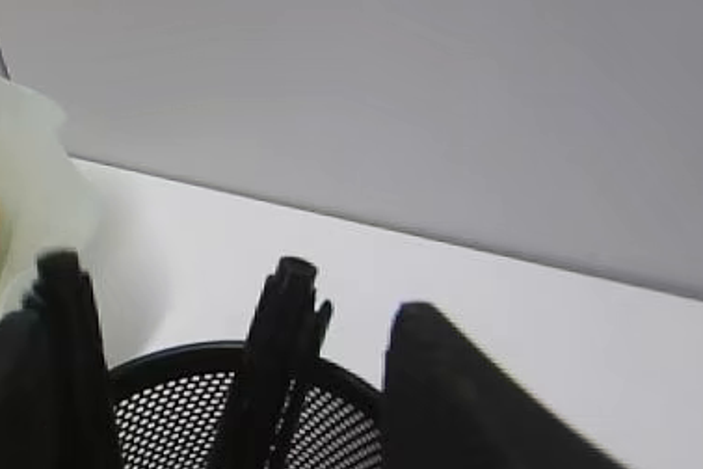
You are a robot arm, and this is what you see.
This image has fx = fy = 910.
For a straight-on approach to the black pen @ [265, 401], shift the end effector 8 millimetres right and 29 millimetres down.
